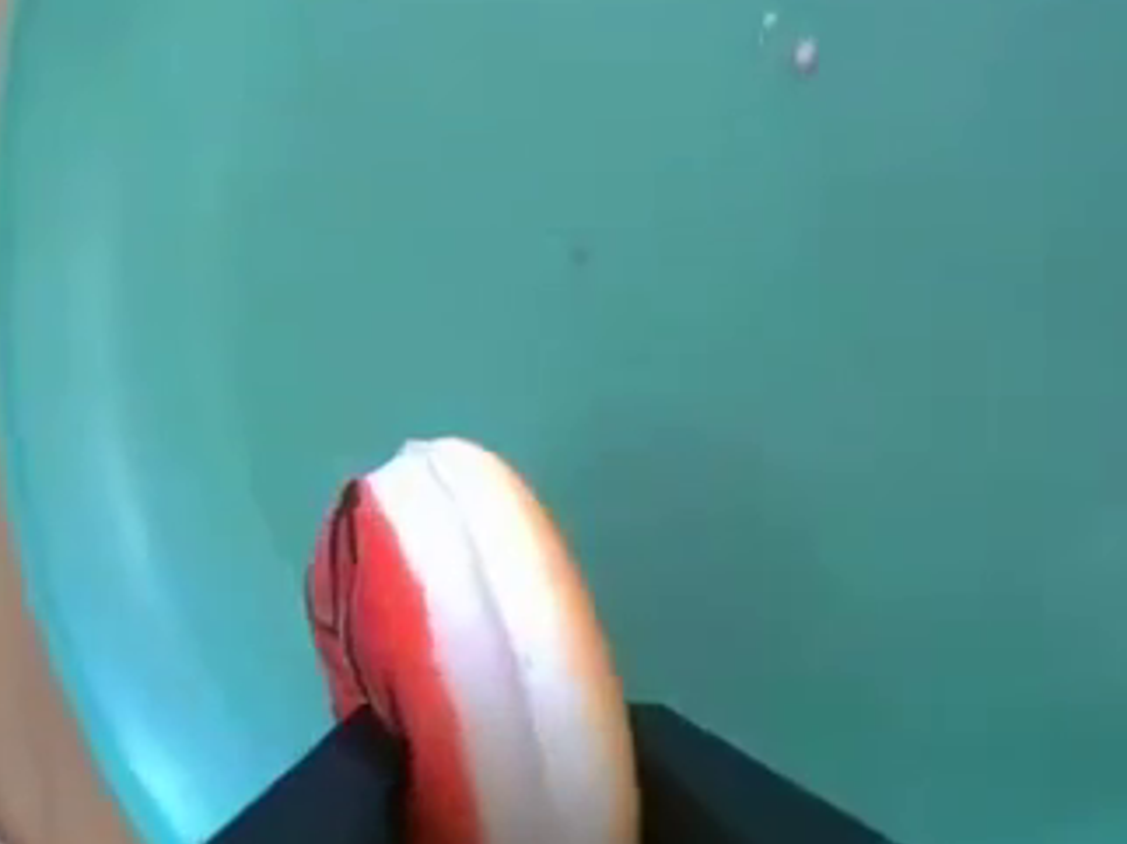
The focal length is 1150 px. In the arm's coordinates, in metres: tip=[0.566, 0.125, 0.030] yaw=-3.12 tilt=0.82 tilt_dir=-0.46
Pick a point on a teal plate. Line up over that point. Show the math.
Teal plate: at (992, 348)
Going straight down, the gripper lands at: (663, 742)
Offset right in the picture ≈ 0.033 m
Offset up in the picture ≈ 0.039 m
Picture right, in the arm's axes = (cos(yaw), sin(yaw)) = (cos(-3.12), sin(-3.12)) = (-1.000, -0.022)
Picture up, in the arm's axes = (-sin(yaw), cos(yaw)) = (0.022, -1.000)
Move = offset right · picture right + offset up · picture up = 0.033 · (-1.000, -0.022) + 0.039 · (0.022, -1.000) = (-0.032, -0.040) m
Goal = tip + move = (0.566, 0.125) + (-0.032, -0.040) = (0.534, 0.085) m
Distance to move = √((-0.032)² + (-0.040)²) = 0.051 m
Lined up to begin with (within 0.02 m)? 0.051 ≥ 0.02, so no
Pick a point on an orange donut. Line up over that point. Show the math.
Orange donut: at (453, 625)
Going straight down, the gripper lands at: (663, 742)
Offset right in the picture ≈ 0.007 m (measured in the arm's xy plane; from this camera angle, the point appears left of the landing spot)
Offset up in the picture ≈ 0.015 m
Picture right, in the arm's axes = (cos(yaw), sin(yaw)) = (cos(-3.12), sin(-3.12)) = (-1.000, -0.022)
Picture up, in the arm's axes = (-sin(yaw), cos(yaw)) = (0.022, -1.000)
Move = offset right · picture right + offset up · picture up = 0.007 · (-1.000, -0.022) + 0.015 · (0.022, -1.000) = (-0.007, -0.015) m
Goal = tip + move = (0.566, 0.125) + (-0.007, -0.015) = (0.559, 0.110) m
Distance to move = √((-0.007)² + (-0.015)²) = 0.017 m
Lined up to begin with (within 0.02 m)? 0.017 < 0.02, so yes
